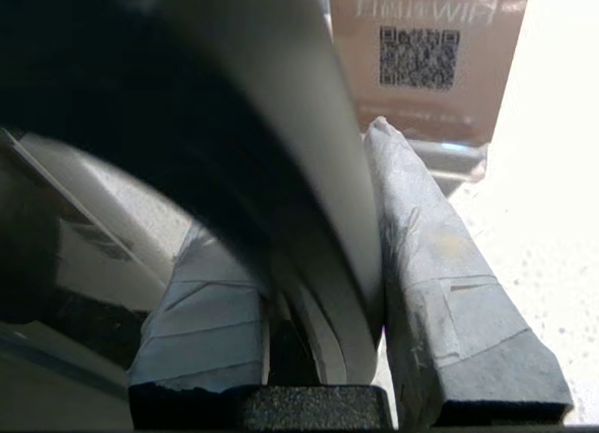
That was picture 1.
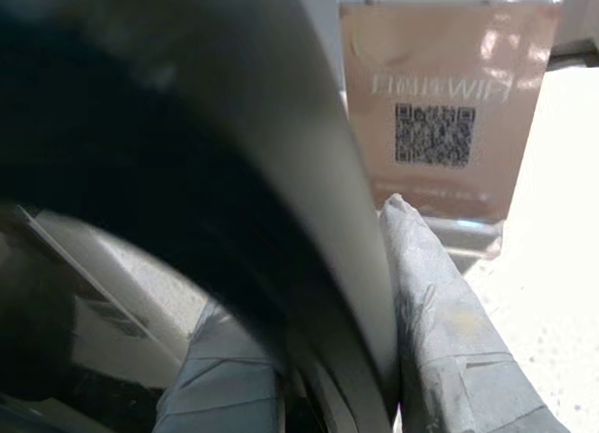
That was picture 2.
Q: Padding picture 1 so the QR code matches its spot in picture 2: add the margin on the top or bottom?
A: top
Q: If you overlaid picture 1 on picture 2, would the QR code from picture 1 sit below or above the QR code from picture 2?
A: above
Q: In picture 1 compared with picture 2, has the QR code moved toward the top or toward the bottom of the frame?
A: toward the top
